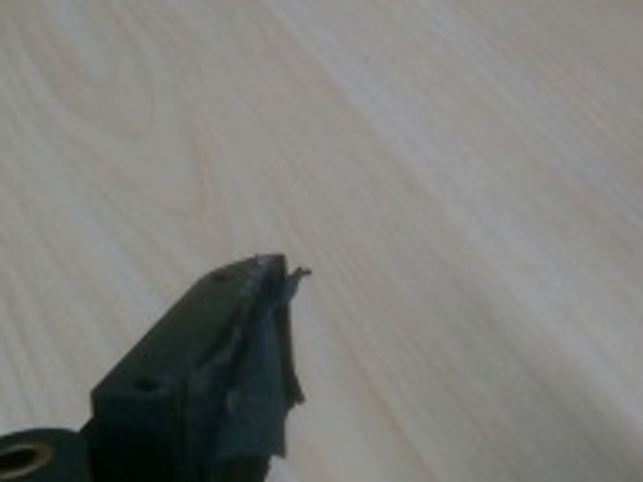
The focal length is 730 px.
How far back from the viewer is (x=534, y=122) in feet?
0.56

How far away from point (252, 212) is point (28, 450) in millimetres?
111

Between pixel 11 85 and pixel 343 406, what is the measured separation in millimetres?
136

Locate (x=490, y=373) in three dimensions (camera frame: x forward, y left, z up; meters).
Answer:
(0.146, -0.035, -0.027)

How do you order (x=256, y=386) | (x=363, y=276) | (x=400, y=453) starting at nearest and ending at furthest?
(x=256, y=386) → (x=400, y=453) → (x=363, y=276)

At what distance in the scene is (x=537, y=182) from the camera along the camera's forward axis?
163mm

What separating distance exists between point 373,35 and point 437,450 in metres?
0.11

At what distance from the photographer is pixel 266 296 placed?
96 mm

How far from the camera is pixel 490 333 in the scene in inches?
5.89

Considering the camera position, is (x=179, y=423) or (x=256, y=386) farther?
(x=256, y=386)

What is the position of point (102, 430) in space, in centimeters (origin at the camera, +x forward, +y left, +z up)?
(7.0, 1.9, -1.7)

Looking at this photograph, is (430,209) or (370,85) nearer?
(430,209)

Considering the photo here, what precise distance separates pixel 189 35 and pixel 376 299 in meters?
0.10

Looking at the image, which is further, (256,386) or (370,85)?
(370,85)

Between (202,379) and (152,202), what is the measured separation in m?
0.12

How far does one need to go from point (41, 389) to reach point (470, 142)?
0.364ft

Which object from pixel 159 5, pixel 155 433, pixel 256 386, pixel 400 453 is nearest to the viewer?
pixel 155 433

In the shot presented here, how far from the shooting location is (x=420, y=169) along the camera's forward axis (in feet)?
0.57

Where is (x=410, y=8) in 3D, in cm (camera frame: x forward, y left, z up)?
(19.8, -2.5, 6.3)

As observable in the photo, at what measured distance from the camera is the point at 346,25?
7.89 inches

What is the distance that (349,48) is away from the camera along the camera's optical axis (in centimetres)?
19.6

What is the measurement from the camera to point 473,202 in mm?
165

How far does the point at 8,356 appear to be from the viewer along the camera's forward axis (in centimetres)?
17.8
